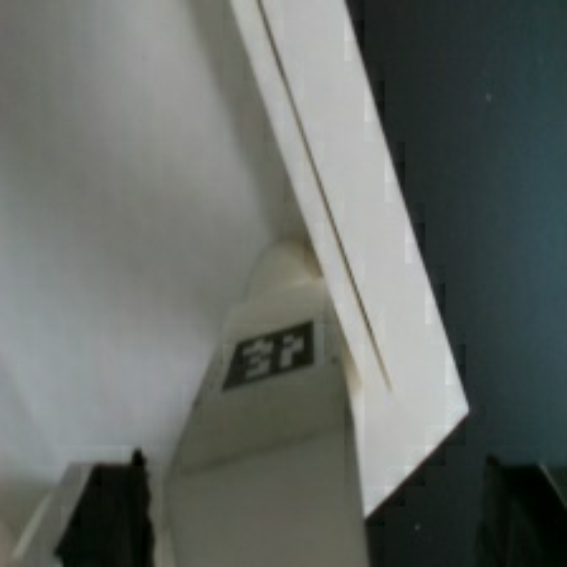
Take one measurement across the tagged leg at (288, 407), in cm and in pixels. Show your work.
True size ≈ 4.0 cm
Opposite edges: (190, 417), (349, 402)
Apparent size = √((349 - 190)² + (417 - 402)²) = 160 px
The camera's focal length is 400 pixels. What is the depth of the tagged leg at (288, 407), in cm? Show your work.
Distance = focal length × true size / apparent size = 400 × 4.0 / 160 = 10.0 cm
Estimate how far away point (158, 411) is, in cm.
16.5
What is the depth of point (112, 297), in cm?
15.7
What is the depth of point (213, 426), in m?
0.095
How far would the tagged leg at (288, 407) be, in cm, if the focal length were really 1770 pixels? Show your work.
Distance = focal length × true size / apparent size = 1770 × 4.0 / 160 = 44.2 cm
